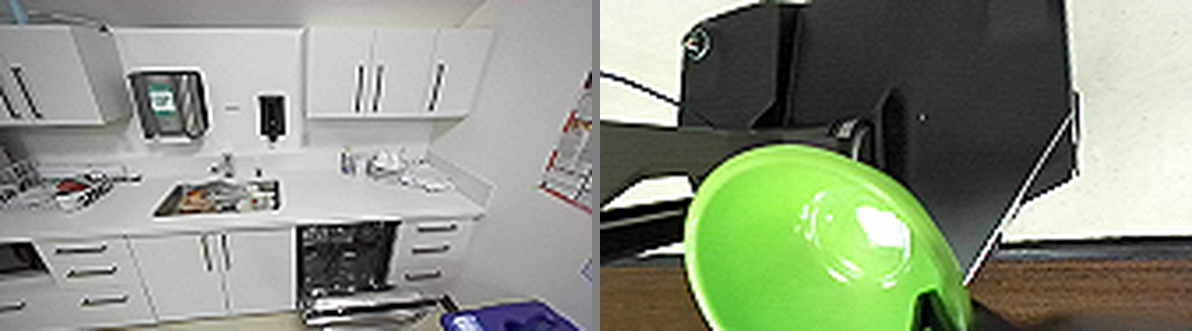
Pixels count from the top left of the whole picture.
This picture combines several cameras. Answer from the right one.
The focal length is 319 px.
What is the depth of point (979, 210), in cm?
38.6
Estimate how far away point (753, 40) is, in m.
0.544
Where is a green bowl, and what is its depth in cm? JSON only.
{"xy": [820, 237], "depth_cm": 17.1}
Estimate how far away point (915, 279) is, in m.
0.154
